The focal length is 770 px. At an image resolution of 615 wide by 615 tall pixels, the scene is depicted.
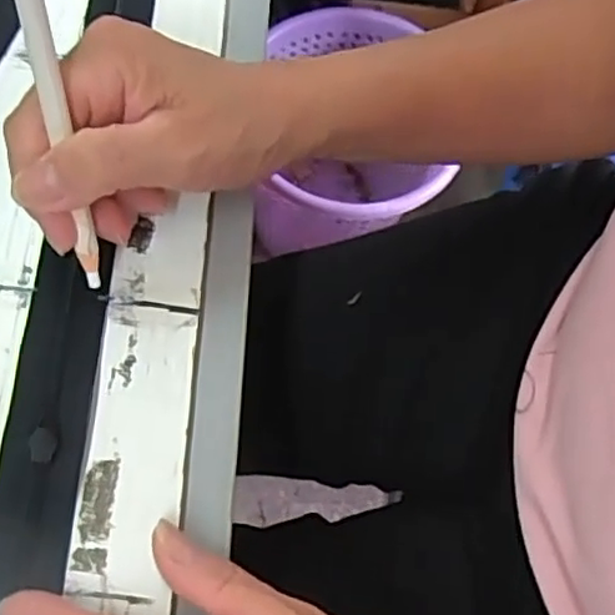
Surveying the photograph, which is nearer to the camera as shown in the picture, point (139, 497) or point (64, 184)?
point (64, 184)

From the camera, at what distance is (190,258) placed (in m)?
0.325

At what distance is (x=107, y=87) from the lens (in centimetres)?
26.9

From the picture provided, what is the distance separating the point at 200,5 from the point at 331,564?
0.310 meters

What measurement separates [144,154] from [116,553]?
0.481 ft

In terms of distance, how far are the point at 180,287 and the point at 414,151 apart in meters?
0.127

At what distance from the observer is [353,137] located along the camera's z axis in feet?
1.093

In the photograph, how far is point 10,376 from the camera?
29.8cm

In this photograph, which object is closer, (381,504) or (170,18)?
(170,18)

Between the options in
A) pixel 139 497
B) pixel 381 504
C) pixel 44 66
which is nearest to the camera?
pixel 44 66

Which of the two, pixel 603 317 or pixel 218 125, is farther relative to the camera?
pixel 603 317

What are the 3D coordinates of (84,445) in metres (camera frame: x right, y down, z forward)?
(-0.087, 0.054, 0.291)

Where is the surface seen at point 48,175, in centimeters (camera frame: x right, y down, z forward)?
(-9.0, -4.6, 26.1)

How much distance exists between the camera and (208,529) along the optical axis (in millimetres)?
297

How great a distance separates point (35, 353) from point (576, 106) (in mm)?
266

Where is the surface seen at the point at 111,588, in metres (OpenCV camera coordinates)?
(-0.072, 0.104, 0.276)

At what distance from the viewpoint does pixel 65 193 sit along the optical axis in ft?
0.869

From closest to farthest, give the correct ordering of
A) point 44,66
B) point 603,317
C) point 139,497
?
point 44,66
point 139,497
point 603,317

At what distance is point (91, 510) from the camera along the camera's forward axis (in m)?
0.284

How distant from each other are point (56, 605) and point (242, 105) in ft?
0.634

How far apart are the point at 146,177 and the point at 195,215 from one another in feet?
0.206

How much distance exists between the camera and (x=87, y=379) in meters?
0.300

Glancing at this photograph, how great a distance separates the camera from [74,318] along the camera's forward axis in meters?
0.306
